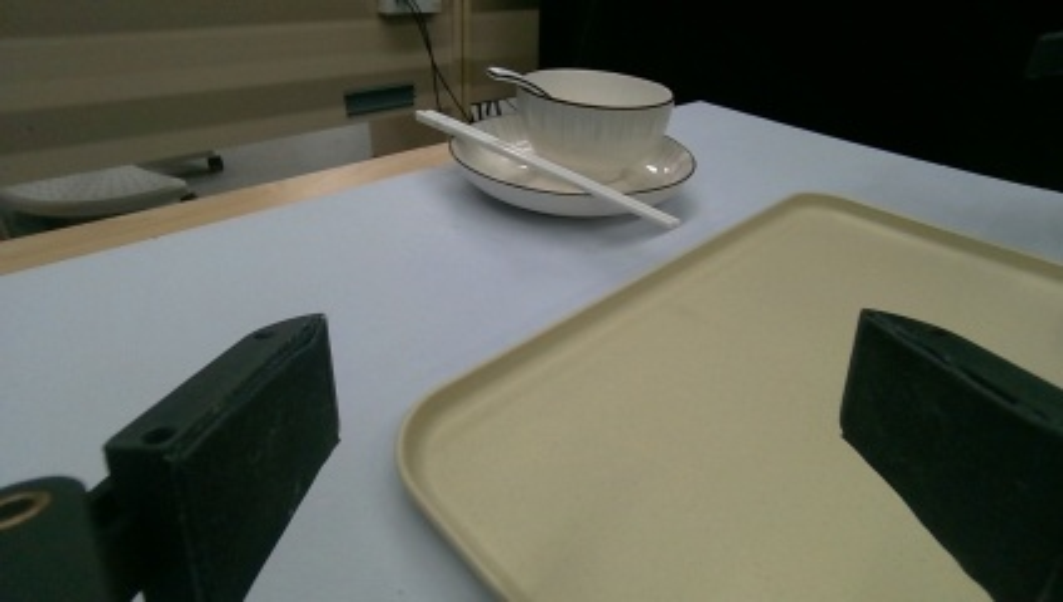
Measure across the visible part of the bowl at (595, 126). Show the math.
Real size ≈ 10.5 cm
Edges: (516, 103), (660, 139)
Size in pixels = √((660 − 516)² + (139 − 103)²) = 148 px
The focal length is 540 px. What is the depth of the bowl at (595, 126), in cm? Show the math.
Depth = focal length × real size / size in pixels = 540 × 10.5 / 148 = 38.3 cm
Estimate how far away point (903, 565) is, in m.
0.168
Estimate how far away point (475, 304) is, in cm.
28.0
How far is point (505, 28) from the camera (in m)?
1.531
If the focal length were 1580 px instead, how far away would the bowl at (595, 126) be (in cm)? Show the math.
Depth = focal length × real size / size in pixels = 1580 × 10.5 / 148 = 112.1 cm
